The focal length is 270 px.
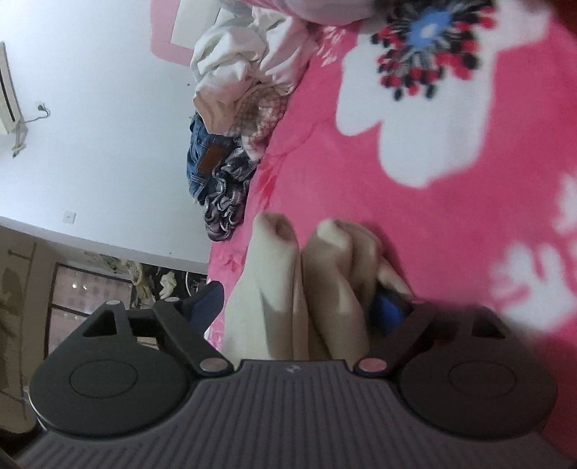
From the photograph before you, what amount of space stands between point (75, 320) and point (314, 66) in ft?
12.401

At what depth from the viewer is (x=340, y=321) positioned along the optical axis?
10.7 cm

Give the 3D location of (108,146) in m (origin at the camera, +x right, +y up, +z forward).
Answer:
(-1.309, 0.554, 1.504)

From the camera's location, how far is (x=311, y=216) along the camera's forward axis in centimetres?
24.7

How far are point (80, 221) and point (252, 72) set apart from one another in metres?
1.695

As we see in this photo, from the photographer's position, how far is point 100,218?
143.0 cm

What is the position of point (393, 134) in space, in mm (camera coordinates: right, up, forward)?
(63, 59, 159)

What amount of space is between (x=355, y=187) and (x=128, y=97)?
1.650m

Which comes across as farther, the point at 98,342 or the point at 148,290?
the point at 148,290

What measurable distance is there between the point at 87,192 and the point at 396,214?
6.395 ft

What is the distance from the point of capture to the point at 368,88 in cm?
19.2

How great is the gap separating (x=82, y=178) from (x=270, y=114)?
1.761 meters

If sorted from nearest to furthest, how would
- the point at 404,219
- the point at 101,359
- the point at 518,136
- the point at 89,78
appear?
the point at 101,359, the point at 518,136, the point at 404,219, the point at 89,78

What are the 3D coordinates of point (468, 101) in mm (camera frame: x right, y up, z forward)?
(85, 61, 103)

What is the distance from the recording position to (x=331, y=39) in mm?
280

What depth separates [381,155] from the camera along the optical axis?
16.7 centimetres

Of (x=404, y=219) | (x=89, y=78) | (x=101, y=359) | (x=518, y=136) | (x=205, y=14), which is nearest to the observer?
(x=101, y=359)

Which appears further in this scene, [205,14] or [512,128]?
[205,14]

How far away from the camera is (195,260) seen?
1.661 metres

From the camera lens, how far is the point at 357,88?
207 mm

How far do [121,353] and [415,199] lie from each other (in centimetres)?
14.3

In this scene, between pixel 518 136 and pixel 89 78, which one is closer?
pixel 518 136

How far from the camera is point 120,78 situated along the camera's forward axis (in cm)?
111.8
